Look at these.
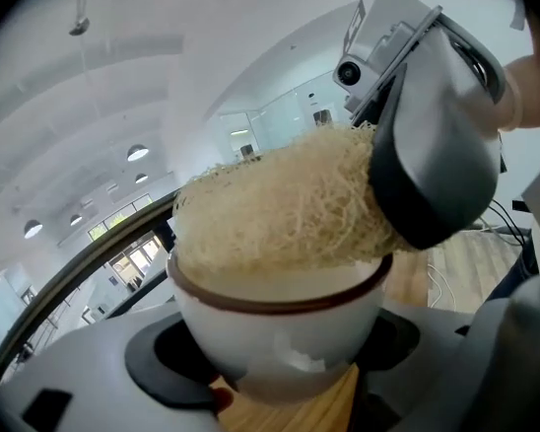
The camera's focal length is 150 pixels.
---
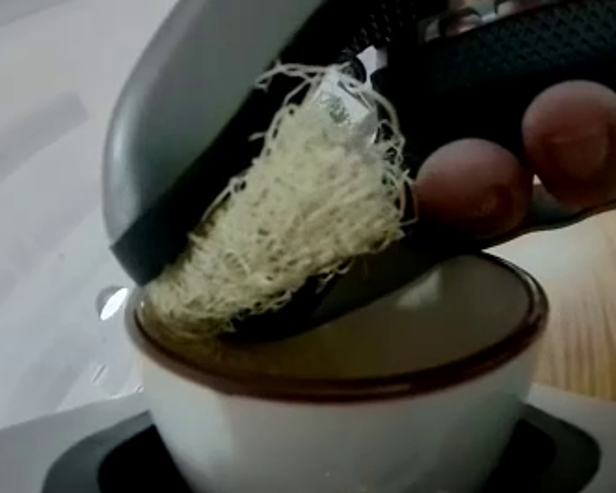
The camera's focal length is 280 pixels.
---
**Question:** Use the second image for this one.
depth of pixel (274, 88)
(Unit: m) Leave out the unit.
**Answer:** 0.048

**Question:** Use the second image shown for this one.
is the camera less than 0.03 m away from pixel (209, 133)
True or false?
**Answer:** False

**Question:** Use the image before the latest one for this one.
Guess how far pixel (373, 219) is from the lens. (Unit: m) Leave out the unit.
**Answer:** 0.047

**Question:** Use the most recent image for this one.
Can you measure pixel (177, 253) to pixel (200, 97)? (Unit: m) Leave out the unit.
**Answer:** 0.032

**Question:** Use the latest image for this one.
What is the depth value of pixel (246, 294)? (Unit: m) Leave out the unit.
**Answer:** 0.057

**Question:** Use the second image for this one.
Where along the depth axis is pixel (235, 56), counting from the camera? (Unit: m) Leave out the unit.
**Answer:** 0.044

